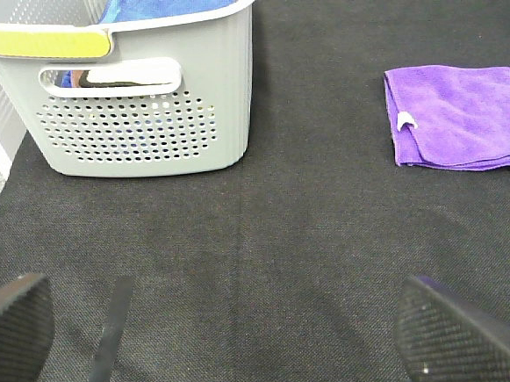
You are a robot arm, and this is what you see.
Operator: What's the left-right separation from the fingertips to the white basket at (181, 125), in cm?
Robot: left: 4.6cm
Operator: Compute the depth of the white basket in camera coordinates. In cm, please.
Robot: 41.6cm
